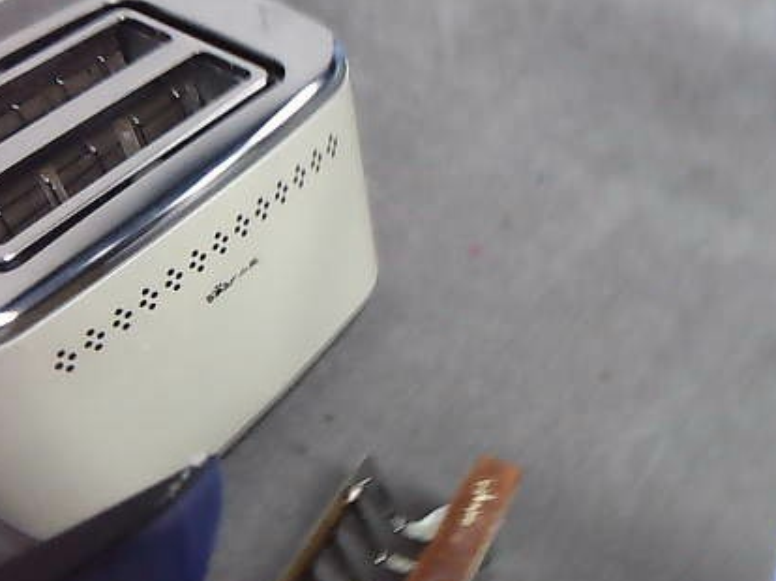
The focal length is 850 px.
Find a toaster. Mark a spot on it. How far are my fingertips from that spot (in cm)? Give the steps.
Where the fingertips would meet: at (511, 482), depth ≈ 13.3 cm
Toaster: at (137, 235), depth ≈ 33.8 cm
Forward = object depth − fingertip depth = 33.8 − 13.3 = 20.5 cm
Right of the fingertips ≈ -14.8 cm
Down from the fingertips ≈ -5.7 cm
Total distance = √(forward² + right² + down²) = √(20.5² + (-14.8)² + (-5.7)²) = 25.9 cm
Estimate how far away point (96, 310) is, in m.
0.334
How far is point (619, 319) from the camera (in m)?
0.545
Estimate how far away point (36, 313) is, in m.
0.315
